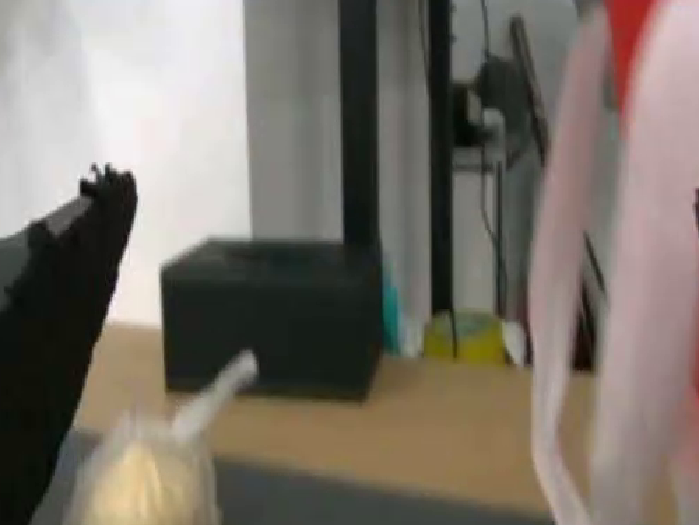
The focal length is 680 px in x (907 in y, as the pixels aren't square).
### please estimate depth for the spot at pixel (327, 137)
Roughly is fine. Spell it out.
ninety-eight centimetres

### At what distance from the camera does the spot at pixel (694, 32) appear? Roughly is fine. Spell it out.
thirteen centimetres

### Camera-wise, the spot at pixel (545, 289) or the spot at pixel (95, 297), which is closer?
the spot at pixel (95, 297)

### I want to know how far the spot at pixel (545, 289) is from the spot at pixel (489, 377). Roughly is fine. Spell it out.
forty-five centimetres

